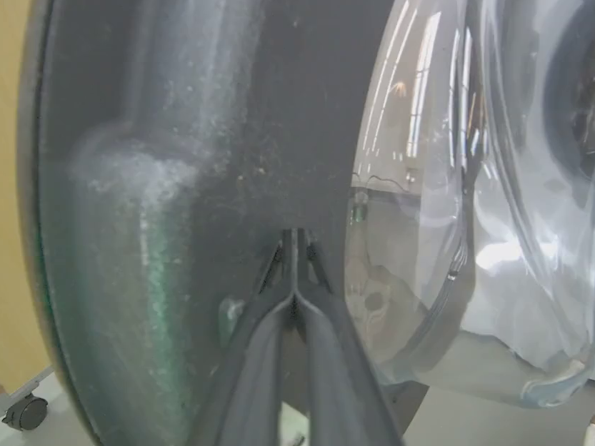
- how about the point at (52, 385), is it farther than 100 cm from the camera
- nope
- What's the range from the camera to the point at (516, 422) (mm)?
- about 535 mm
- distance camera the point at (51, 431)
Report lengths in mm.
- about 656 mm
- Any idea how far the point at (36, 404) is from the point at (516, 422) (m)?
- about 0.857 m
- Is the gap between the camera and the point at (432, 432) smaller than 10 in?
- nope
